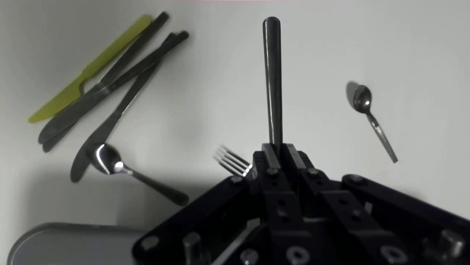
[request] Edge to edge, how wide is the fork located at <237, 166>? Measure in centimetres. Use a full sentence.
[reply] The fork located at <237, 166> has a width of 2.4 cm.
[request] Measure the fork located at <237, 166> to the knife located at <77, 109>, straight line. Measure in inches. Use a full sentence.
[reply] In the real scene, the fork located at <237, 166> and the knife located at <77, 109> are separated by 8.1 in, point to point.
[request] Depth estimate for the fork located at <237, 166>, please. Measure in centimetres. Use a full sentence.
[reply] The camera sees the fork located at <237, 166> at a depth of 33.4 cm.
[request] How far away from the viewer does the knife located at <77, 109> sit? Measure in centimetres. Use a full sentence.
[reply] The estimated depth of the knife located at <77, 109> from the camera is 29.6 cm.
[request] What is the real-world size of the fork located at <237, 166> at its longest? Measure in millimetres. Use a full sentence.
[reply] The span of the fork located at <237, 166> along its longest direction is 50 mm.
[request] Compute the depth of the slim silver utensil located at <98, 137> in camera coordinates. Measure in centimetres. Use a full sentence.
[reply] The slim silver utensil located at <98, 137> appears at a camera distance of 30.3 cm.
